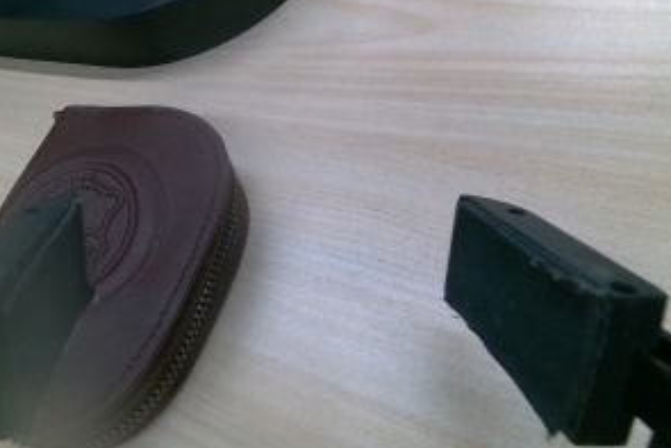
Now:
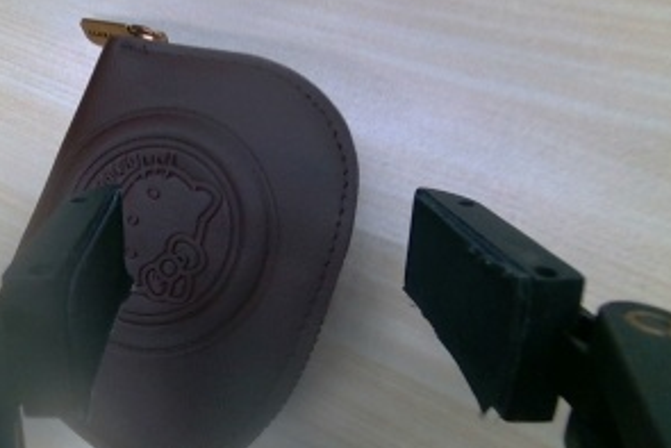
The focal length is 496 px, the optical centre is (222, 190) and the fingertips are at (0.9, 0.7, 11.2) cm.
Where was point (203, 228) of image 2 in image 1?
[107, 223]
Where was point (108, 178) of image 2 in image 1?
[41, 196]
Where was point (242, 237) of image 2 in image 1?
[135, 227]
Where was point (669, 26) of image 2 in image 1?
[477, 73]
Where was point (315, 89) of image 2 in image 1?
[204, 122]
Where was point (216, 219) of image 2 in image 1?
[117, 215]
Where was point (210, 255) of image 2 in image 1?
[110, 243]
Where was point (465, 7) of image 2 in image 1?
[331, 78]
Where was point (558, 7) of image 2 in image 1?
[396, 70]
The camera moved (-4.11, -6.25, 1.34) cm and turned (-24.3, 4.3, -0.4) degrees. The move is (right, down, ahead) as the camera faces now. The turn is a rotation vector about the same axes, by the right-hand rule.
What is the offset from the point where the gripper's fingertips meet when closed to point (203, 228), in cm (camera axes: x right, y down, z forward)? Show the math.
Same point in image 1: (107, 223)
Lens distortion: small
Corrected for the turn = (107, 223) rotated by (24.3, -4.3, 0.4) degrees = (58, 2)
Parallax in y = 2 - 228 = -226 px
Pixels from centre = 2 - 190 = -188 px
Depth = (focal length * move down - pixels from centre * move ahead) / parallax = (496 * (-6.25) - (-188) * 1.34) / (-226) = (-3100 - (-251.92)) / (-226) = -2848.08 / (-226) = 12.6 cm
Right of the camera = (x - centre x) * depth / focal length = (203 - 222) * 12.6 / 496 = -0.5 cm
Down from the camera = (y - centre y) * depth / focal length = (228 - 190) * 12.6 / 496 = 1.0 cm
From the fingertips = (right, down, depth) - fingertips = (-0.5, 1.0, 12.6) - (0.9, 0.7, 11.2) = (-1.4, 0.3, 1.4) cm
Between the fingers? maybe
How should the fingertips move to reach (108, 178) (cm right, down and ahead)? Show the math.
Same point in image 1: (41, 196)
Lens distortion: small
Corrected for the turn = (41, 196) rotated by (24.3, -4.3, 0.4) degrees = (-22, -32)
Parallax in y = -32 - 178 = -210 px
Pixels from centre = -32 - 190 = -222 px
Depth = (focal length * move down - pixels from centre * move ahead) / parallax = (496 * (-6.25) - (-222) * 1.34) / (-210) = (-3100 - (-297.48)) / (-210) = -2802.52 / (-210) = 13.3 cm
Right of the camera = (x - centre x) * depth / focal length = (108 - 222) * 13.3 / 496 = -3.1 cm
Down from the camera = (y - centre y) * depth / focal length = (178 - 190) * 13.3 / 496 = -0.3 cm
From the fingertips = (right, down, depth) - fingertips = (-3.1, -0.3, 13.3) - (0.9, 0.7, 11.2) = (-4.0, -1.0, 2.1) cm
Between the fingers? no
